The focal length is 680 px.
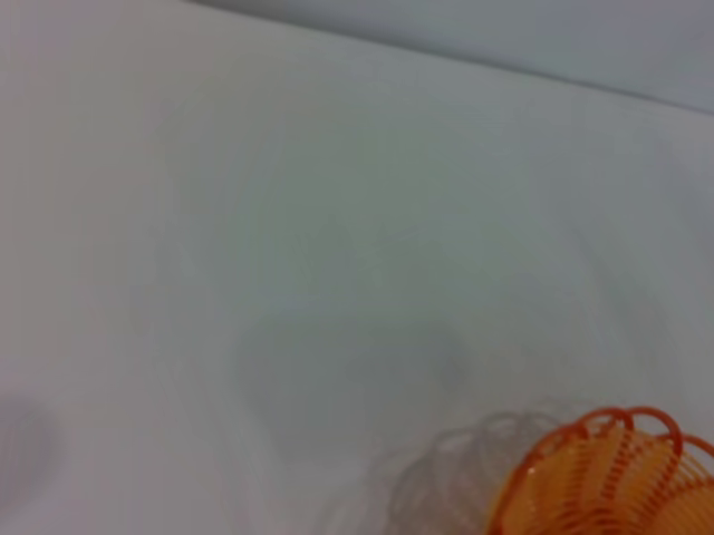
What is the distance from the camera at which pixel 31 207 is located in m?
0.23

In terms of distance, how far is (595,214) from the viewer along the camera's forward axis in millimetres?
433

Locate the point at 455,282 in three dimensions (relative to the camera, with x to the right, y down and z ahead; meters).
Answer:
(0.051, 0.006, 0.325)

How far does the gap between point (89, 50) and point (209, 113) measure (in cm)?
5.1

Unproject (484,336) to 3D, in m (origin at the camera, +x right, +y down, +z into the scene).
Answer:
(0.063, 0.031, 0.319)

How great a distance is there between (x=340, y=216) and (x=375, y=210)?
2.2 cm

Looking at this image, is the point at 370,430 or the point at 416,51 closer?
the point at 370,430

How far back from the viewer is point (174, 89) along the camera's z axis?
0.937 ft

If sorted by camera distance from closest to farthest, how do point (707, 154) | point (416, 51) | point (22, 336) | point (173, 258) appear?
point (22, 336)
point (173, 258)
point (416, 51)
point (707, 154)

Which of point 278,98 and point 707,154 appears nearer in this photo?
point 278,98

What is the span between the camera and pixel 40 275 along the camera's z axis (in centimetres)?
21.6

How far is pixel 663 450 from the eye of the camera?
28.1 cm

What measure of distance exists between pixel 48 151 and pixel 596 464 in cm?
23.6

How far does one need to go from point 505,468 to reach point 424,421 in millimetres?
43

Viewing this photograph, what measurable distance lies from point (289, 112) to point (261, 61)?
3.0 centimetres

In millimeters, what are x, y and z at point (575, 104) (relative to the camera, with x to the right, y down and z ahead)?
(163, -121, 496)

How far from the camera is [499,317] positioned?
33.1 centimetres

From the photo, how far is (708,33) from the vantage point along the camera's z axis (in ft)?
1.73

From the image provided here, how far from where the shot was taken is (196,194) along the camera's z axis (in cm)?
26.6

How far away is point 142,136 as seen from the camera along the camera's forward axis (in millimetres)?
264

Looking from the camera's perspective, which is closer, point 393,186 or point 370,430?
point 370,430

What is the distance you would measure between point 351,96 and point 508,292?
0.13m

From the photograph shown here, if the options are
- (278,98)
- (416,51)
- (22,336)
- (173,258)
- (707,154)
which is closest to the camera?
(22,336)
